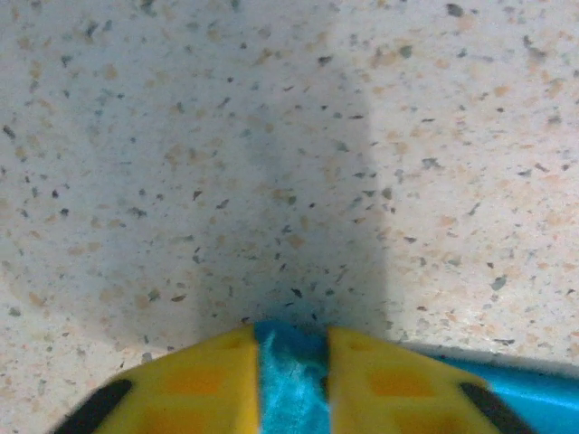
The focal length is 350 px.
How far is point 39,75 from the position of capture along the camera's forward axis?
0.271 ft

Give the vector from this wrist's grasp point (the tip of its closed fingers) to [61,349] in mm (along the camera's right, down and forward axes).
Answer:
(-65, 3, 4)

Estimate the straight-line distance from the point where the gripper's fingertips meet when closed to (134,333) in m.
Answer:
0.043

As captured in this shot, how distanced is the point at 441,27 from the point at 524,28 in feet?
0.059

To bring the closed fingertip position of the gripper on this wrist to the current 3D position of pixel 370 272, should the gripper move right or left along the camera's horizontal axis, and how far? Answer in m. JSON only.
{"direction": "right", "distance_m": 0.019}

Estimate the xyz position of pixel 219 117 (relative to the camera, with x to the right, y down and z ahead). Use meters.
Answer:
(-0.016, -0.023, 0.083)

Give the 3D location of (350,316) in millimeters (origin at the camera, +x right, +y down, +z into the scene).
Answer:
(16, 26, 91)

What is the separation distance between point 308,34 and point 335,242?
0.049 meters

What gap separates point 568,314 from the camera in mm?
89

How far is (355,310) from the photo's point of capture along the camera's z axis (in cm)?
9.1

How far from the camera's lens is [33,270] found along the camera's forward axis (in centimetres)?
9.2

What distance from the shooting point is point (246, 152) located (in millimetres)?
84

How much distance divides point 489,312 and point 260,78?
0.268 feet

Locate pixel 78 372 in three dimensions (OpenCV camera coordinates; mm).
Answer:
(-59, 44, 98)

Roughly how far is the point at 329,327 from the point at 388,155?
0.146 feet

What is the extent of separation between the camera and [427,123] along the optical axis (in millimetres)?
81

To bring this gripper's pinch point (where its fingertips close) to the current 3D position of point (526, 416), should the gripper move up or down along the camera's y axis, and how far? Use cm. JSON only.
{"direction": "down", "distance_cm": 1.9}

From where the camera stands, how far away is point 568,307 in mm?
89

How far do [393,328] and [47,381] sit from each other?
0.320 feet

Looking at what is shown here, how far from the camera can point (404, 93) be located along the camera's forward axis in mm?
80

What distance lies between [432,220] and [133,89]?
7.8 centimetres

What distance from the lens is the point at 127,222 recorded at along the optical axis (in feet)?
0.291
